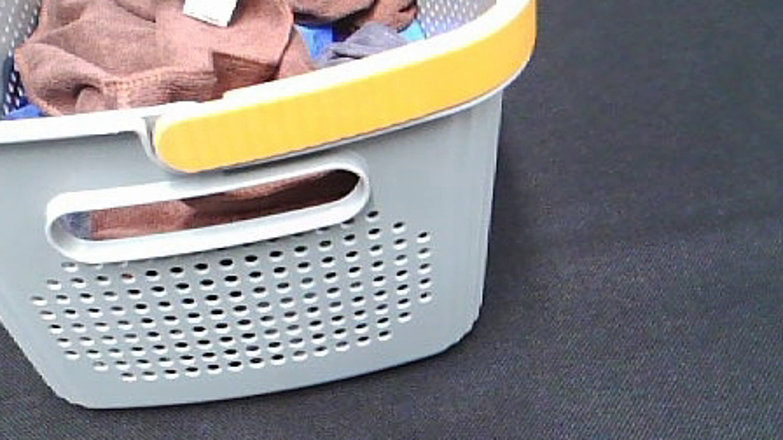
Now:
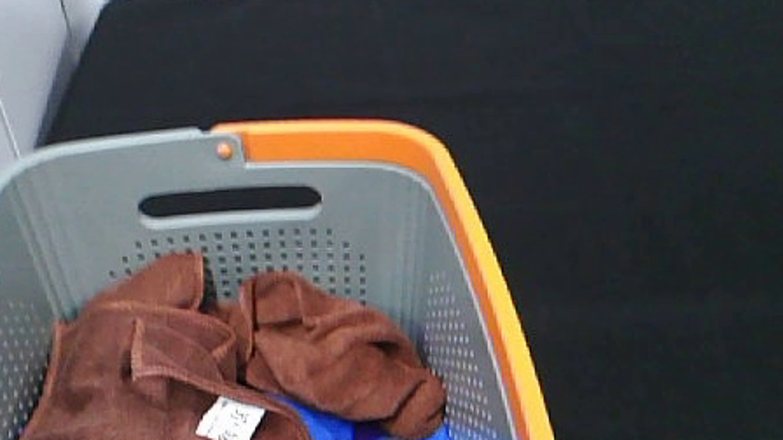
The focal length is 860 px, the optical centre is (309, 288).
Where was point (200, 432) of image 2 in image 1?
[186, 12]
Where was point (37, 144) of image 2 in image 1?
out of view
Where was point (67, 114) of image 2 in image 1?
out of view
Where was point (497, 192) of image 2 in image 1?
out of view
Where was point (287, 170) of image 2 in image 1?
out of view
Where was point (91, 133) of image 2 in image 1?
out of view
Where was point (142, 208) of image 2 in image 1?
out of view
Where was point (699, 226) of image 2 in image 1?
out of view
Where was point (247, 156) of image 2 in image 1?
out of view
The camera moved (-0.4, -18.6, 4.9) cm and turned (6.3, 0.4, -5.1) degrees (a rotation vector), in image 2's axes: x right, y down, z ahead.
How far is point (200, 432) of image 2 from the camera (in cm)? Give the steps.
Match in image 1: (186, 12)
Lens distortion: small
Corrected for the turn = (186, 12) rotated by (-6.3, -0.4, 5.1) degrees = (204, 103)
Shift in y = 103 − 432 = -329 px
Pixels from centre = 103 − 288 = -185 px
Depth = (focal length × move down − pixels from centre × move ahead) / shift = (860 × (-18.6) − (-185) × 4.9) / (-329) = (-15996 − (-906.5)) / (-329) = -15089.5 / (-329) = 45.9 cm
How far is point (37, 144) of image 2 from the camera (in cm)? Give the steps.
Match in image 1: out of view, so can't triangulate
Depth ≈ 94.3 cm
